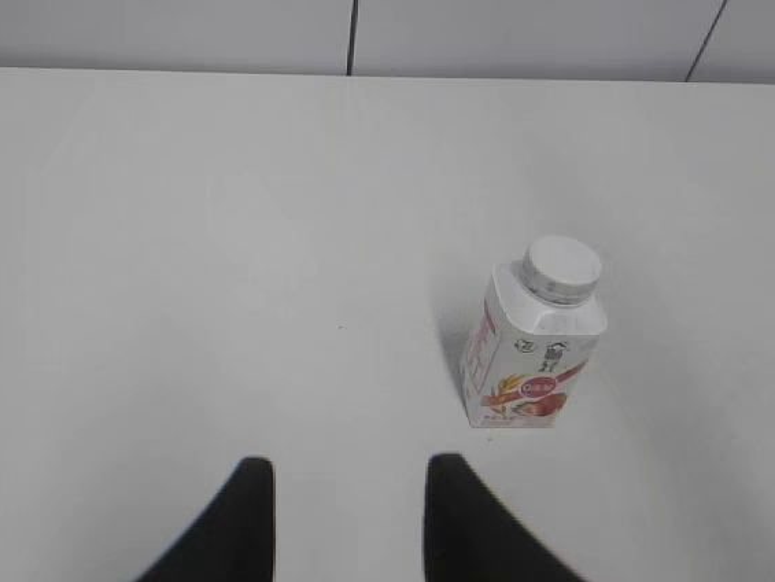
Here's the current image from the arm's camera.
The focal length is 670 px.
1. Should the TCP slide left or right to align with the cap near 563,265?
right
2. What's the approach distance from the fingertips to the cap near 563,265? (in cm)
23 cm
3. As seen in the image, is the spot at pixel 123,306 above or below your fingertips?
above
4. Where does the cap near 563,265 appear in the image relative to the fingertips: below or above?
above
